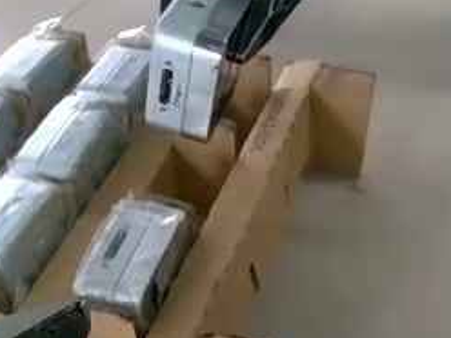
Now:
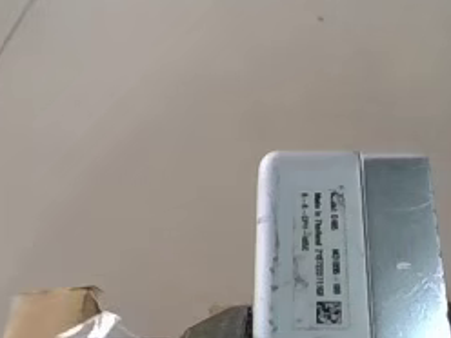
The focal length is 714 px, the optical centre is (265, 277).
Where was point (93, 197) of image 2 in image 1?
hidden
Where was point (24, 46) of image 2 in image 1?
out of view
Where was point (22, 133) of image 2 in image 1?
[126, 5]
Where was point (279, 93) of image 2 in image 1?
hidden
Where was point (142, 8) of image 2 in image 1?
out of view
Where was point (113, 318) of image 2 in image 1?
[141, 30]
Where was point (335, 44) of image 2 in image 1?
out of view
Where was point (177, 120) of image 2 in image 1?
hidden
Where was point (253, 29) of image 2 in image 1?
out of view
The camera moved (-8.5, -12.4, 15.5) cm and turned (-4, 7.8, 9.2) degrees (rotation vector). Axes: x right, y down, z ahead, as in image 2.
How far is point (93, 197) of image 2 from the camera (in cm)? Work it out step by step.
Same point in image 1: hidden, so can't triangulate
Estimated depth ≈ 22.2 cm
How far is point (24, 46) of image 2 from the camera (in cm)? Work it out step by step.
Same point in image 1: out of view, so can't triangulate
Estimated depth ≈ 27.2 cm
